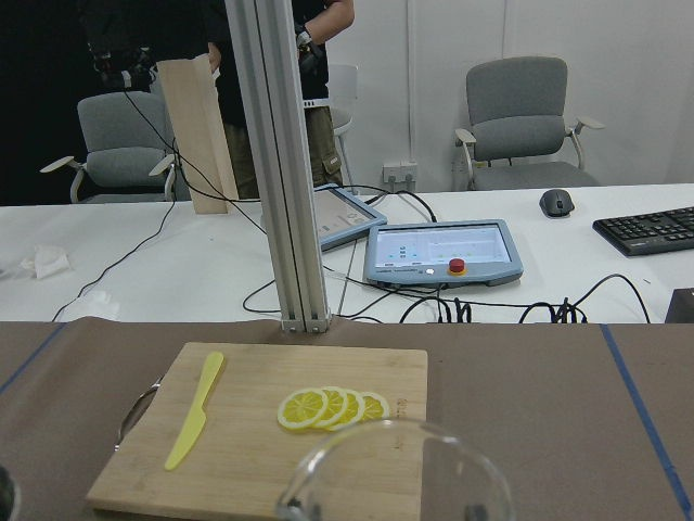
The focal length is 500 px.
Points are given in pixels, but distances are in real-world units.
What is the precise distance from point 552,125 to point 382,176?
84.3 cm

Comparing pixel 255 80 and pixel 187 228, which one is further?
pixel 187 228

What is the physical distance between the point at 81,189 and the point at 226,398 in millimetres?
2242

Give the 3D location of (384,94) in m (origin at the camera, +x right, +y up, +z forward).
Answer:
(0.174, 0.787, 2.410)

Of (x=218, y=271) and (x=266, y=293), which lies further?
(x=218, y=271)

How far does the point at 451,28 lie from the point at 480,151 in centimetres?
56.4

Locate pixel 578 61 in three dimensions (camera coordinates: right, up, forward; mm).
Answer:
(1037, 890, 2256)

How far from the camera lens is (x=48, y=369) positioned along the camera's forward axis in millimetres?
694

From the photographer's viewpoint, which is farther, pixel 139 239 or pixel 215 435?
pixel 139 239

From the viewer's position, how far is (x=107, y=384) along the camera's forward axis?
65.8cm

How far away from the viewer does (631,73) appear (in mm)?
2255

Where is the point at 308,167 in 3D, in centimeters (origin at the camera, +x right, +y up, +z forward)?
(-4.7, 10.8, 59.5)

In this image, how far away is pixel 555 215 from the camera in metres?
1.161

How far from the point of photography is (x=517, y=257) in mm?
961

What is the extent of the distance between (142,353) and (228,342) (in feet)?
0.409

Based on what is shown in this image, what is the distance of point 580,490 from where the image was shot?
47.5 centimetres

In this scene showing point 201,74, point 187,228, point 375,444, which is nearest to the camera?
point 375,444

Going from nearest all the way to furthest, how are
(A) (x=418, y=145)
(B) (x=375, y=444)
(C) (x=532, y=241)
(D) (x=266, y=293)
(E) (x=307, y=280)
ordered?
(B) (x=375, y=444) → (E) (x=307, y=280) → (D) (x=266, y=293) → (C) (x=532, y=241) → (A) (x=418, y=145)

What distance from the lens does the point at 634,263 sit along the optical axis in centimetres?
96.7

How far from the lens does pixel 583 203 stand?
1205 millimetres

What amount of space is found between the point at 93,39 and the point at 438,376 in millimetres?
1102

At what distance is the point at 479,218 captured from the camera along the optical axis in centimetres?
118.6

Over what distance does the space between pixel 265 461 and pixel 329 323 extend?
0.228 meters
